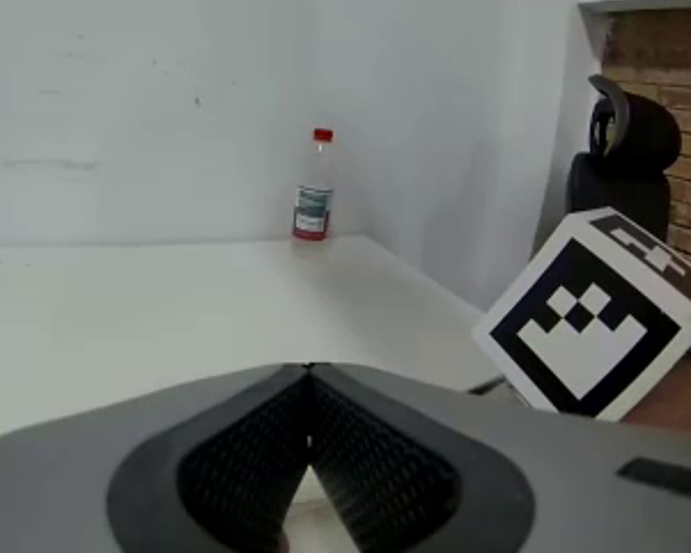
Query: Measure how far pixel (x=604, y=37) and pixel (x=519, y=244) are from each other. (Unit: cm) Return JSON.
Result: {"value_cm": 68.9}
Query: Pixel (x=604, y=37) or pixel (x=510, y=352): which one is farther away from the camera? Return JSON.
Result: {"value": "pixel (x=604, y=37)"}
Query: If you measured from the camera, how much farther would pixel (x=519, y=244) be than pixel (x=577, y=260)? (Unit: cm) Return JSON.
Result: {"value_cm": 89.0}
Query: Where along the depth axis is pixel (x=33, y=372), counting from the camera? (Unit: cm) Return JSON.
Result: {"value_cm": 27.2}
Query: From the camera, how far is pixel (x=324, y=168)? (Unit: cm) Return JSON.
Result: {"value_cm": 57.0}
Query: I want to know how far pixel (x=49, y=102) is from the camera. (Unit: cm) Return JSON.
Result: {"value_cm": 38.4}
